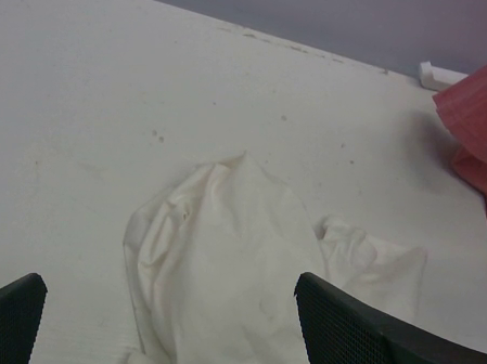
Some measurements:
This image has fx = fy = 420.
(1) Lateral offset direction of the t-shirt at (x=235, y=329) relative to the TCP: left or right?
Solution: right
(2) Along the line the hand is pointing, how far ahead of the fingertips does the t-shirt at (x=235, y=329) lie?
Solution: 95 mm
